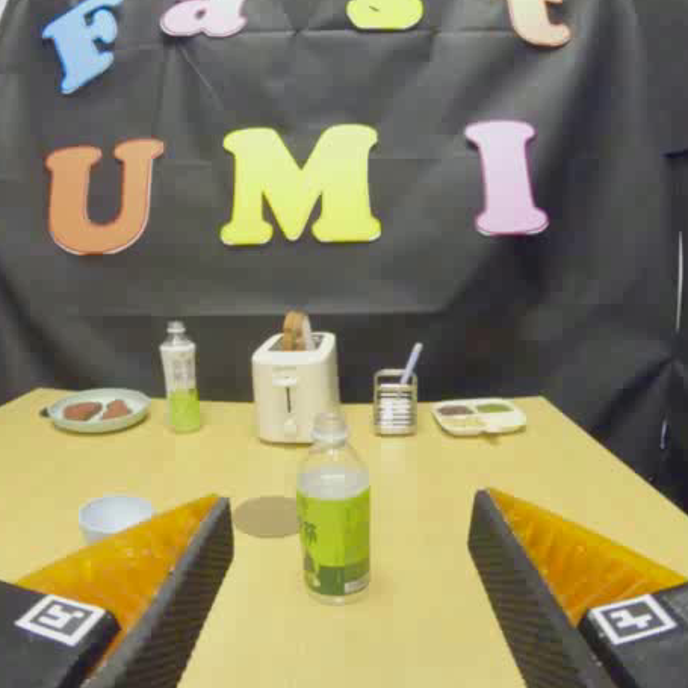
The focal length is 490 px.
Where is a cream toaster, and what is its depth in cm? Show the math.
Location: (297, 384)
Opposite edges: (254, 390), (337, 385)
Apparent size = √((337 - 254)² + (390 - 385)²) = 83 px
Physical size ≈ 13.2 cm
Depth = focal length · physical size / apparent size = 490 · 13.2 / 83 = 77.9 cm
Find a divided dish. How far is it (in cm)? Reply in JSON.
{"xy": [480, 416], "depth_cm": 80.7}
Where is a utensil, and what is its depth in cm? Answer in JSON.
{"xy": [396, 401], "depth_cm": 79.0}
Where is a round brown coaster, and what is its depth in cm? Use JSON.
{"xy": [265, 516], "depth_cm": 51.2}
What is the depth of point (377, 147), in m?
1.053
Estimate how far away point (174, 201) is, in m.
1.043
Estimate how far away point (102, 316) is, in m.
1.038
